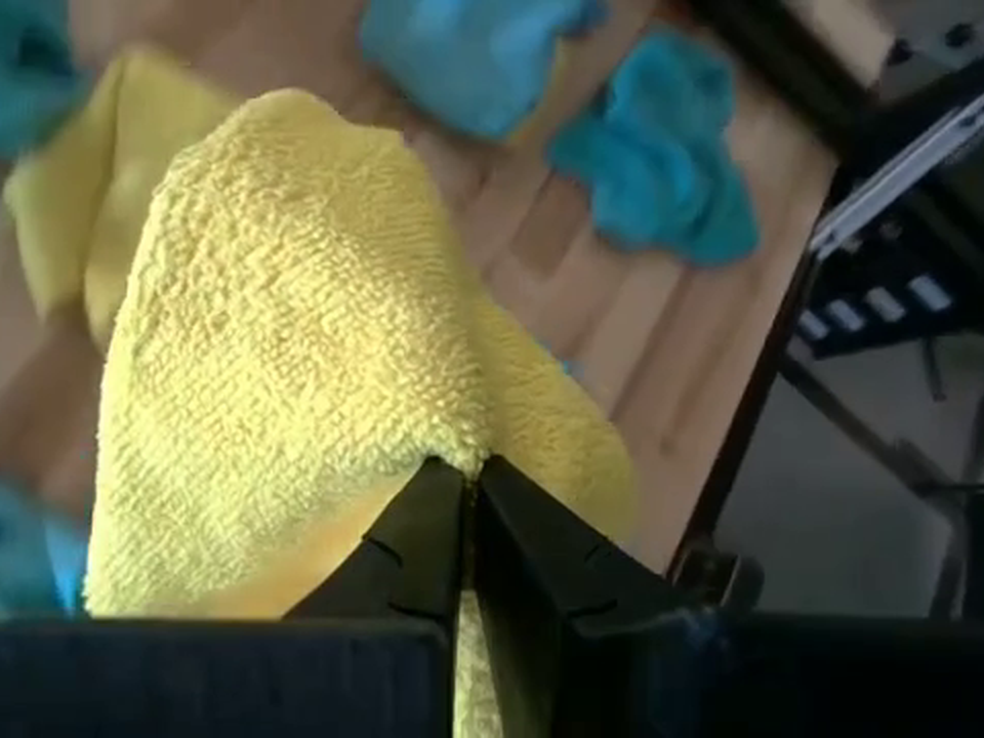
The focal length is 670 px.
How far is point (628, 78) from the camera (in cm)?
47.7
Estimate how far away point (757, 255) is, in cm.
55.0
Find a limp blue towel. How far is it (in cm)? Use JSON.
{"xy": [638, 146], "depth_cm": 48.5}
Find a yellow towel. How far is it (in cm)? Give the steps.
Position in the image: (78, 191)
Opposite edges: (35, 301), (168, 56)
Size in pixels = √((168 − 35)² + (301 − 56)²) = 279 px
True size ≈ 14.4 cm
Distance from the camera = focal length × true size ÷ size in pixels = 670 × 14.4 ÷ 279 = 34.6 cm
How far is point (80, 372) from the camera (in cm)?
35.0
